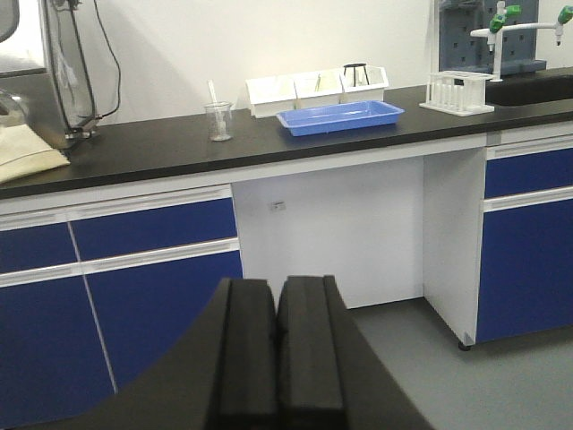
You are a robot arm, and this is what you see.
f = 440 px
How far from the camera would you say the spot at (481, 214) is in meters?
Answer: 1.2 m
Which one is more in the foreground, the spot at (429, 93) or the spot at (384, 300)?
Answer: the spot at (429, 93)
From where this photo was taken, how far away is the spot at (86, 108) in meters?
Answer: 1.5 m
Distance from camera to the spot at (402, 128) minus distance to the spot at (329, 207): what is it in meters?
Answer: -0.4 m
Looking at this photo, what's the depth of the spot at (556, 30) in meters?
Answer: 1.5 m
